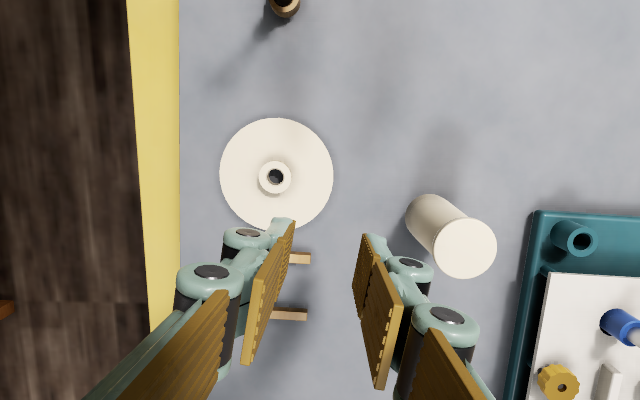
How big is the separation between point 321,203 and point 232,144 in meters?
0.083

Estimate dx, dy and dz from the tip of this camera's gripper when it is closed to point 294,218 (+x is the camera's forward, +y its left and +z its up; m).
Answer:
(0.116, 0.022, 0.019)

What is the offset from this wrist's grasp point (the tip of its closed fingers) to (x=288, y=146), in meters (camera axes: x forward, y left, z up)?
(0.105, 0.026, 0.076)

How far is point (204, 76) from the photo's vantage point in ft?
0.975

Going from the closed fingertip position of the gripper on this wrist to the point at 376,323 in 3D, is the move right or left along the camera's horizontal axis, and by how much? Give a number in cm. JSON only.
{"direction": "right", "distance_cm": 1.9}

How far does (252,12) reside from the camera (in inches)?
11.35

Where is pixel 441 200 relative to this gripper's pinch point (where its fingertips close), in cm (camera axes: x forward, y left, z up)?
(9.0, -8.8, 3.4)

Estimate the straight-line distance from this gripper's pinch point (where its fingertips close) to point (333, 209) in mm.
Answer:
121

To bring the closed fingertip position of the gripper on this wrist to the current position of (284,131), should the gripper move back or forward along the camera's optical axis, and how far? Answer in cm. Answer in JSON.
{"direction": "forward", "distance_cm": 10.3}

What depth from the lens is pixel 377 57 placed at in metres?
0.293

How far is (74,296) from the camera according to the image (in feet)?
3.961

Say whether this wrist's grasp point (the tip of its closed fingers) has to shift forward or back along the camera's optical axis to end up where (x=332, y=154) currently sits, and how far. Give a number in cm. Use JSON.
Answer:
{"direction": "forward", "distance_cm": 11.0}

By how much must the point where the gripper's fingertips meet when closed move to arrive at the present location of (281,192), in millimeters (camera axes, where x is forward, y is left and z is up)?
(112, 32, 40)

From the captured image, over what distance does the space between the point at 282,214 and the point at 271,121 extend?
0.241 feet

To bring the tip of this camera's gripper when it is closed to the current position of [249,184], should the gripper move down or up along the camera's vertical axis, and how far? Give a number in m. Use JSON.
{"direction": "up", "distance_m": 0.047}

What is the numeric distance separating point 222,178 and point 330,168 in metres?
0.086

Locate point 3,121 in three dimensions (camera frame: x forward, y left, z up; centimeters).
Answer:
(111.0, 90.2, 22.4)

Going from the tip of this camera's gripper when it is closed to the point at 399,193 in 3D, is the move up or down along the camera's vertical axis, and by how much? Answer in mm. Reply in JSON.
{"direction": "up", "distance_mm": 40}

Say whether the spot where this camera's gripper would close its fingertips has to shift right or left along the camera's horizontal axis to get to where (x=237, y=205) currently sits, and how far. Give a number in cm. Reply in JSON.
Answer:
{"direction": "left", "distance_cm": 6.8}

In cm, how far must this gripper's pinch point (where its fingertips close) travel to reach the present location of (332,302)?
14.3
